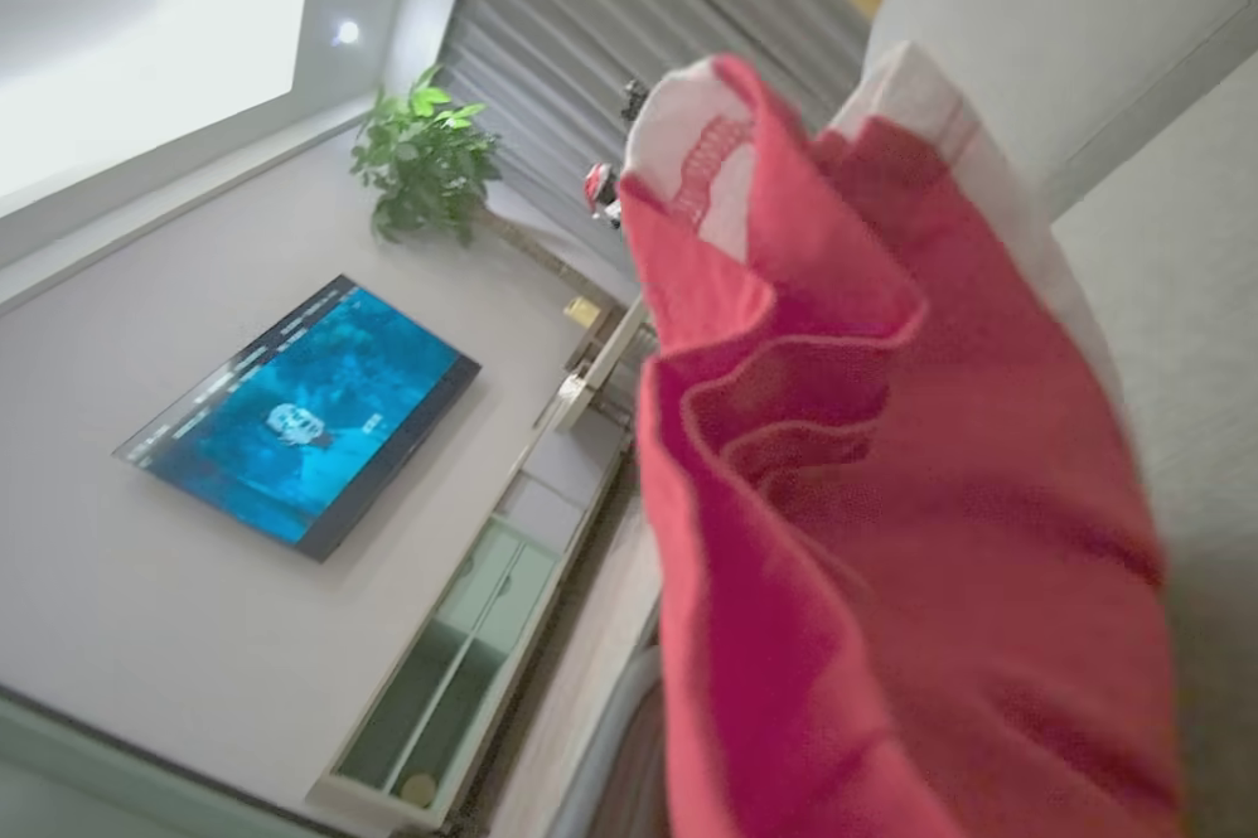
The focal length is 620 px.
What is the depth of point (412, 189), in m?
2.999
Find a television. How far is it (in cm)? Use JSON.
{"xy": [293, 432], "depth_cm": 231.9}
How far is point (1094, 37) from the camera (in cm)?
50.5
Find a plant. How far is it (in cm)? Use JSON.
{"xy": [421, 155], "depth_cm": 291.3}
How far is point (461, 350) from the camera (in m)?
2.965
